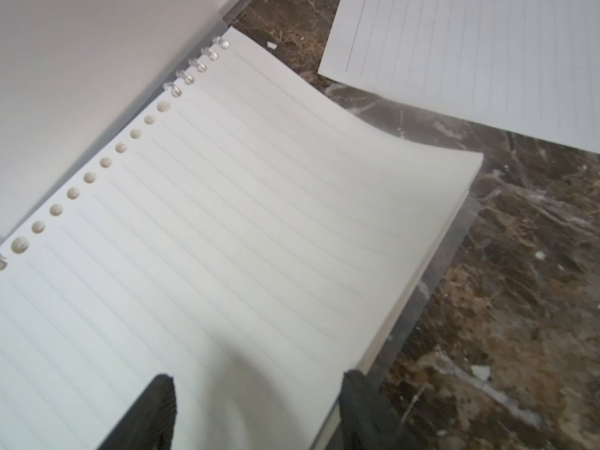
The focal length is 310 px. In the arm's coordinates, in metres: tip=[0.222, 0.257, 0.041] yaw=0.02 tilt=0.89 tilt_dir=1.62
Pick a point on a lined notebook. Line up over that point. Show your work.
Lined notebook: pixel (226, 256)
Spot straight below the gripper: (261, 383)
Gap right in the picture ≈ -0.015 m
Gap up in the picture ≈ 0.045 m
Picture right, in the arm's axes = (cos(yaw), sin(yaw)) = (cos(0.02), sin(0.02)) = (1.000, 0.020)
Picture up, in the arm's axes = (-sin(yaw), cos(yaw)) = (-0.020, 1.000)
Move = gap right · picture right + gap up · picture up = -0.015 · (1.000, 0.020) + 0.045 · (-0.020, 1.000) = (-0.016, 0.045) m
New position = tip + move = (0.222, 0.257) + (-0.016, 0.045) = (0.206, 0.302) m
Length of the move = √((-0.016)² + 0.045²) = 0.048 m
Already lined up (within 0.02 m)? 0.048 ≥ 0.02, so no
